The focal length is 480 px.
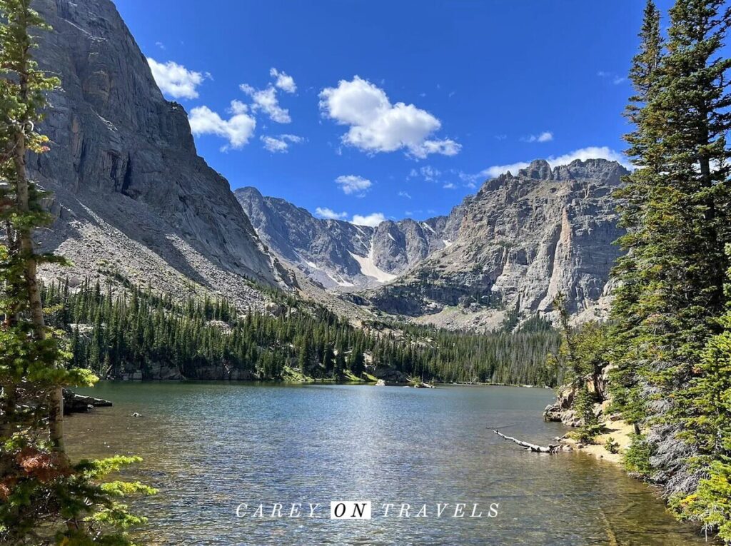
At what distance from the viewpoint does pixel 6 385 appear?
1161cm

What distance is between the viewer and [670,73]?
25469 mm

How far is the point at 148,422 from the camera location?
5347 centimetres

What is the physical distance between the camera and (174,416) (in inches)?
2359

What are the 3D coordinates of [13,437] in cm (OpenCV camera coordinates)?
(-852, 399, 1163)

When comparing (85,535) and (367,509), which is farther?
(367,509)

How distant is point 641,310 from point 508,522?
13406 millimetres

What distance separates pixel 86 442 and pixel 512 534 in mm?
34513

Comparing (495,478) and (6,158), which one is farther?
(495,478)

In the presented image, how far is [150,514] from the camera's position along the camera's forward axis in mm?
24203

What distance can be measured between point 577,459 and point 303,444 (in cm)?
2439

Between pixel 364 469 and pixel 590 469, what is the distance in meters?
17.4

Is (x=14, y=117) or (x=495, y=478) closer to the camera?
(x=14, y=117)

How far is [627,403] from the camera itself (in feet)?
115

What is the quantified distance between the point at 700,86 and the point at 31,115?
92.6 feet

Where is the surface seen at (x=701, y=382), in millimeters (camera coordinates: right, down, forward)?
(13677, 4448, 19578)

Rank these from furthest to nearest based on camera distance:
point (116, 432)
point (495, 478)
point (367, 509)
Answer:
point (116, 432) > point (495, 478) > point (367, 509)

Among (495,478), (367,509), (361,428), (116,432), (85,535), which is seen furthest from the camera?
(361,428)

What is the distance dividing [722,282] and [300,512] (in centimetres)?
2382

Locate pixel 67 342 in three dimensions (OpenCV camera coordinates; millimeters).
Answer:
(-8068, 1875, 13016)

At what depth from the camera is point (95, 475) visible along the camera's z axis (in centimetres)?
1209

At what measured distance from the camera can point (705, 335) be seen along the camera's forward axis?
21.9m

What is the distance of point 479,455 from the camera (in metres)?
42.3
